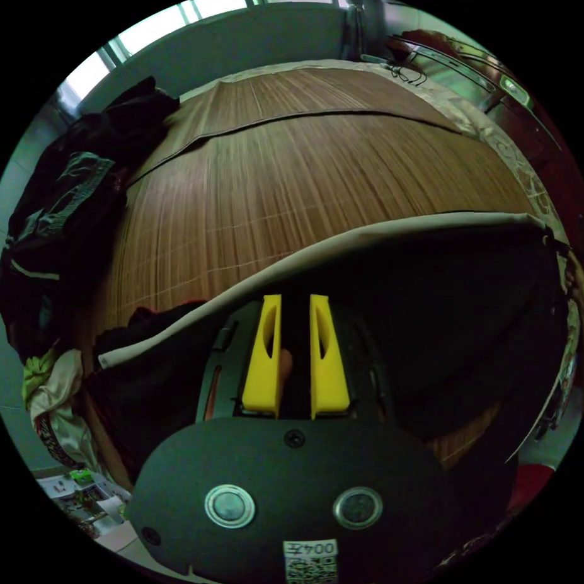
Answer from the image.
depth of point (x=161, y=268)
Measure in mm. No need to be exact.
257
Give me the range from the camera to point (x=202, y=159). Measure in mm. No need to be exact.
310
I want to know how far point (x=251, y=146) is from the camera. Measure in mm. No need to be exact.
301
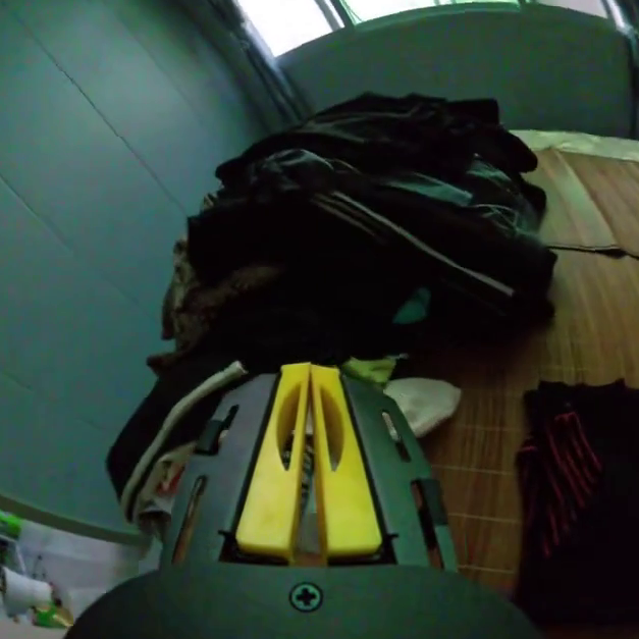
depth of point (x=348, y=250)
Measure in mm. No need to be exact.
460
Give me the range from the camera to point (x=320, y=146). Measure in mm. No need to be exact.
502
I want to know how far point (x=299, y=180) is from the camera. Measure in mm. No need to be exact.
455
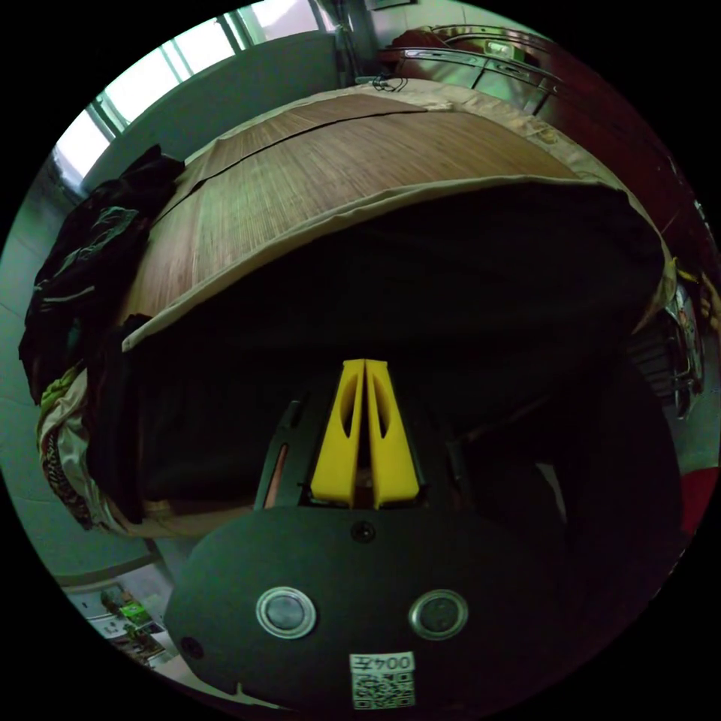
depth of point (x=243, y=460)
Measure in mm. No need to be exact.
206
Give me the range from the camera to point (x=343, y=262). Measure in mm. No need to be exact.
235
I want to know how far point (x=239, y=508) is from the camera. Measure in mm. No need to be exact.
203
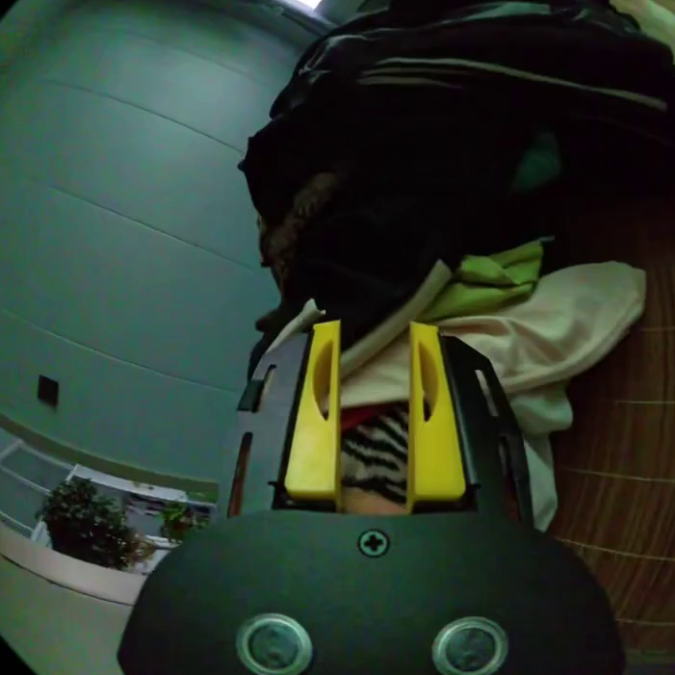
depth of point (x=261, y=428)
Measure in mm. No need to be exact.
78
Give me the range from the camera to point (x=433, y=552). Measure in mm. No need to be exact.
42
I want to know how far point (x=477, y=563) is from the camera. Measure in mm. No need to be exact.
39
